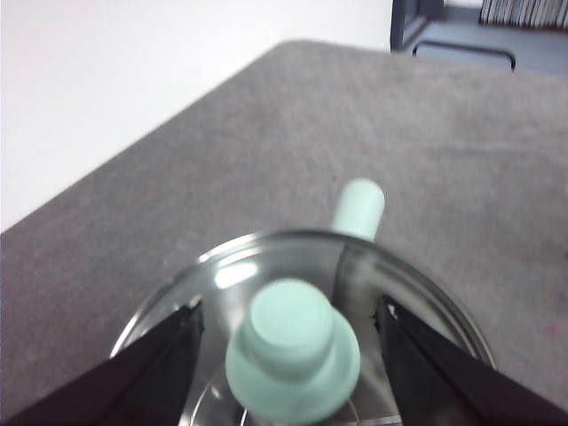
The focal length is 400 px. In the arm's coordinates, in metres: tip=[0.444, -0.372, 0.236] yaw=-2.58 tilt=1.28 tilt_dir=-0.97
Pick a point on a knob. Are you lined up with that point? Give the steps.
Knob: pixel (293, 351)
Where the gripper would land if lowered vertically: (299, 339)
Gap right in the image ≈ -0.002 m
Gap up in the image ≈ -0.003 m
Image right, in the arm's axes = (cos(yaw), sin(yaw)) = (cos(-2.58), sin(-2.58)) = (-0.846, -0.533)
Image up, in the arm's axes = (-sin(yaw), cos(yaw)) = (0.533, -0.846)
Move = gap right · image right + gap up · image up = -0.002 · (-0.846, -0.533) + (-0.003) · (0.533, -0.846) = (0.000, 0.004) m
Goal = tip + move = (0.444, -0.372) + (0.000, 0.004) = (0.444, -0.368) m
Distance to move = √(0.000² + 0.004²) = 0.004 m
Lined up (within 0.02 m)? 0.004 < 0.02, so yes
